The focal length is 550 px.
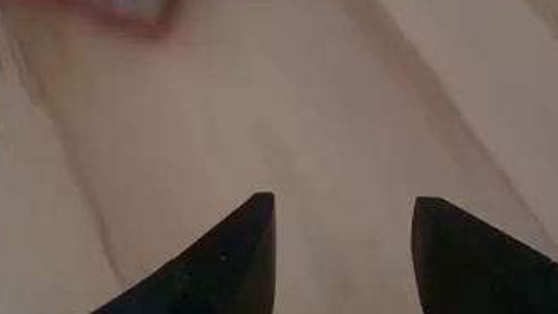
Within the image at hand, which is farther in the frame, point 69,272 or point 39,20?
point 39,20

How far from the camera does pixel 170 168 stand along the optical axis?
0.205 metres

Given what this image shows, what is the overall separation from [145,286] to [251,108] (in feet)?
0.465

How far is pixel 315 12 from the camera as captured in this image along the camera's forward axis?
21.2 centimetres

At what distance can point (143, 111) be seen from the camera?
213 mm

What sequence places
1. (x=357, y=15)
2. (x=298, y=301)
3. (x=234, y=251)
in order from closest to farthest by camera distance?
(x=234, y=251) < (x=298, y=301) < (x=357, y=15)

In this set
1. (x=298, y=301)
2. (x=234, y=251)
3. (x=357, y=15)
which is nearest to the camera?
(x=234, y=251)

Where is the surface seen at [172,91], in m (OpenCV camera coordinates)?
(-0.041, -0.026, 0.213)

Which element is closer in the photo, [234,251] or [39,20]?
[234,251]

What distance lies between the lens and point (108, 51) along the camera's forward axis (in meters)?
0.222

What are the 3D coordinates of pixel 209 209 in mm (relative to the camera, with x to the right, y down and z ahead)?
(-25, 19, 199)

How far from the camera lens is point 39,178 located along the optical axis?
21.2cm

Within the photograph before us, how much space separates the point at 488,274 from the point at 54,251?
173 millimetres

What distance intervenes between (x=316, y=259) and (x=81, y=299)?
0.085 meters

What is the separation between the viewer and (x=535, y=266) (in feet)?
0.239

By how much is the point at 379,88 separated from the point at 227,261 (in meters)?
0.138

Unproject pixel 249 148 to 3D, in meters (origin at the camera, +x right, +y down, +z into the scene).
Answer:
(-0.011, -0.003, 0.202)

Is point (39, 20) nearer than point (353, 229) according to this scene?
No

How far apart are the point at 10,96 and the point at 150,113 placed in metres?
0.061

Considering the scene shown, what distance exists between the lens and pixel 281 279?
189 mm

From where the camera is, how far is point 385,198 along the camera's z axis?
19.0 cm

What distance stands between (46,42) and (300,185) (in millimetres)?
123

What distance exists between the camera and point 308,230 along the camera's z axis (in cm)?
19.1
